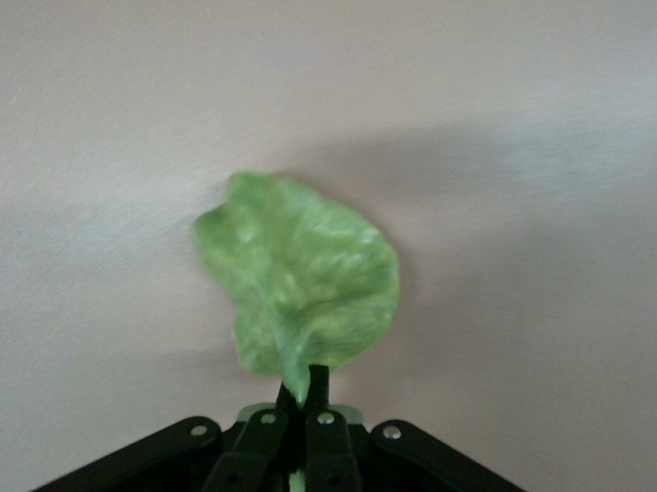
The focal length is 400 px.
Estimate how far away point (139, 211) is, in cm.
16.9
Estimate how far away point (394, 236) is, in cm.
17.4
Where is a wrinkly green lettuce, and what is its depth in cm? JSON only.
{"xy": [306, 272], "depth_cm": 13.6}
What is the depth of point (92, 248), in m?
0.17
